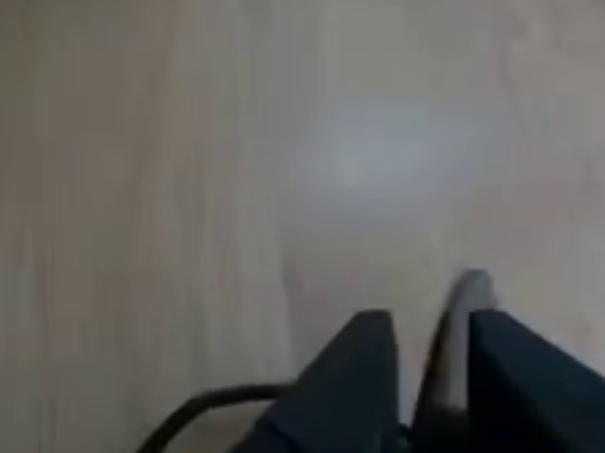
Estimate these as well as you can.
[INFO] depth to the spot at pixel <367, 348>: 0.092 m
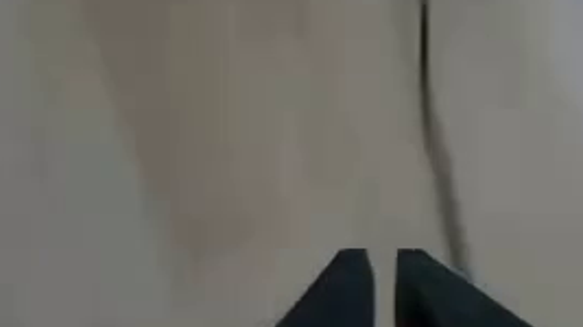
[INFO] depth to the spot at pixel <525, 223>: 0.198 m
